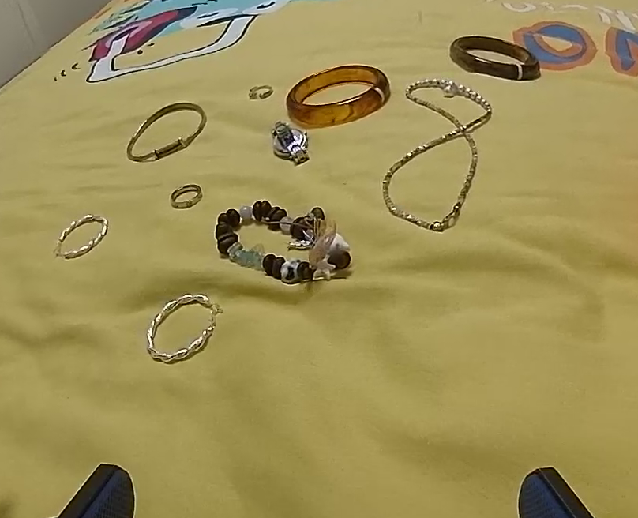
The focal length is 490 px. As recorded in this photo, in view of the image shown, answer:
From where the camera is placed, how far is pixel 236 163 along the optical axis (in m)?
0.317

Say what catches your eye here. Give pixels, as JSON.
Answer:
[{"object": "gold chain", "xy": [434, 158]}, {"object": "amber bangle", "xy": [338, 96]}, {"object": "dark bangle", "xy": [494, 58]}, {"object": "beaded bracelet", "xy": [283, 244]}]

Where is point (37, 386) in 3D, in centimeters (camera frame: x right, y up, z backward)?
(-15.0, -6.2, -22.1)

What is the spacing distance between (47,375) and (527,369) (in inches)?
9.10

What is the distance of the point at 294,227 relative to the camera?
0.253 m

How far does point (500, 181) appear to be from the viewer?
250mm

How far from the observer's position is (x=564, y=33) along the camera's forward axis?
0.403 meters

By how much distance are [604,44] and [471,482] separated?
434mm

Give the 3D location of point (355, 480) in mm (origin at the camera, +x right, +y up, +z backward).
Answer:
(12, -73, -149)

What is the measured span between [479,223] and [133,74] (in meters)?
0.460

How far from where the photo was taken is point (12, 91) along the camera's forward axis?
731mm

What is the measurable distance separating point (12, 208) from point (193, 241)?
0.221 metres

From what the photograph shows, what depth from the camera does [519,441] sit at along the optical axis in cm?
14.4

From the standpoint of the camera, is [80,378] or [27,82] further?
[27,82]

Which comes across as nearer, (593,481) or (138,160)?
(593,481)

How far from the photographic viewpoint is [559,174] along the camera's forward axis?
24.8cm

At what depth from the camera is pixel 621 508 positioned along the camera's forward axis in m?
0.117

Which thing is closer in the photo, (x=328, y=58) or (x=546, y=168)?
(x=546, y=168)
